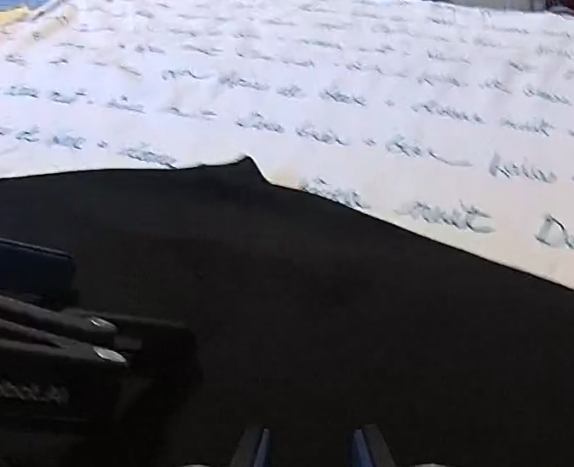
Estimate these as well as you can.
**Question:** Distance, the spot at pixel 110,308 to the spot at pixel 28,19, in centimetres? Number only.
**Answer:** 67.7

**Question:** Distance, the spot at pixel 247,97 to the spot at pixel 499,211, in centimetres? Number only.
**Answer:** 22.1

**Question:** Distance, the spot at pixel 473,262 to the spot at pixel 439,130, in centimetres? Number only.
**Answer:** 17.3

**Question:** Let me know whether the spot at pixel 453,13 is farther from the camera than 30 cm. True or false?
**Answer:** true

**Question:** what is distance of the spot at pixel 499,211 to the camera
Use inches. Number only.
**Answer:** 12.0

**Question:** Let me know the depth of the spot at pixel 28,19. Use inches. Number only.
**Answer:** 30.2

